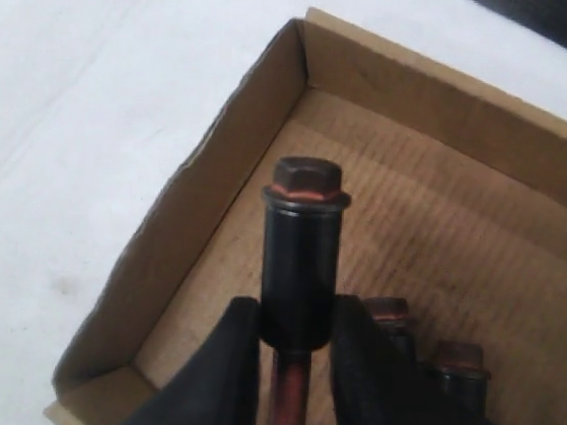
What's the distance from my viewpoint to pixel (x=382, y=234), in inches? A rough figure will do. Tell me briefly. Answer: From the viewpoint of this photo, pixel (x=382, y=234) is 7 in away.
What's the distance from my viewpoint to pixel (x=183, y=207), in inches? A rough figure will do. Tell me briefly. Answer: From the viewpoint of this photo, pixel (x=183, y=207) is 7 in away.
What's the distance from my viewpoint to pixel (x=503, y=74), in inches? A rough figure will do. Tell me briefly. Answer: From the viewpoint of this photo, pixel (x=503, y=74) is 8 in away.
